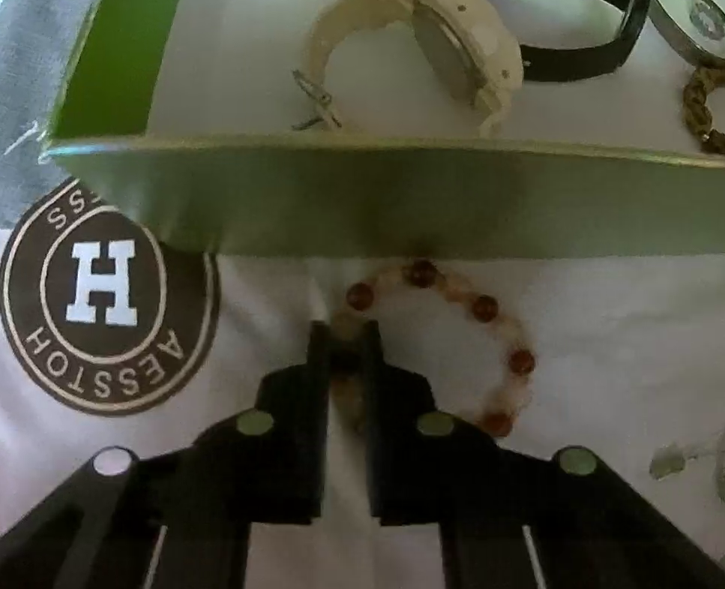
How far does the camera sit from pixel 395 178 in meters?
0.076

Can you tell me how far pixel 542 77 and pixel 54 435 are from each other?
20.5cm

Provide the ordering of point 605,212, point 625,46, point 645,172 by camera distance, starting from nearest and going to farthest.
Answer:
1. point 645,172
2. point 605,212
3. point 625,46

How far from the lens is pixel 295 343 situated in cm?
12.9

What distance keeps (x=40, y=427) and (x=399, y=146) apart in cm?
14.1

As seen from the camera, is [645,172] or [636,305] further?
[636,305]

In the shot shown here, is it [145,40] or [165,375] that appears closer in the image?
[145,40]

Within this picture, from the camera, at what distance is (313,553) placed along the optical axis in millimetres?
120

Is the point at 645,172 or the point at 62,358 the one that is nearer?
the point at 645,172

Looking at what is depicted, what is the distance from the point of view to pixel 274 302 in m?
0.131

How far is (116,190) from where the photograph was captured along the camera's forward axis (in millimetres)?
81

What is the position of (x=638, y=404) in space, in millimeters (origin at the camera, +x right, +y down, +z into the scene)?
(89, 39, 128)

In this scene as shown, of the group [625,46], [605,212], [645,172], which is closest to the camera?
[645,172]

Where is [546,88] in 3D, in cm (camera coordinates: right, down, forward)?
(6.7, -7.1, 14.3)

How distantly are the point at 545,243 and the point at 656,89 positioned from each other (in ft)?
0.331

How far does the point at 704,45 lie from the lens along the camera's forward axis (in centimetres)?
15.0

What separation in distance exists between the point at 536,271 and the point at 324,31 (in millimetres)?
97

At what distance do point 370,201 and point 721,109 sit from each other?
0.177 metres

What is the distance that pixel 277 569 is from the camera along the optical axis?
11.8cm

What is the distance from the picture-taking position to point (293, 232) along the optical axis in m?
0.109

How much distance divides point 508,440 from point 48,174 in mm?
177

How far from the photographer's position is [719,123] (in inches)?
5.65

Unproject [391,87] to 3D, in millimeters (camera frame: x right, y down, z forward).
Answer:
(10, -68, 142)
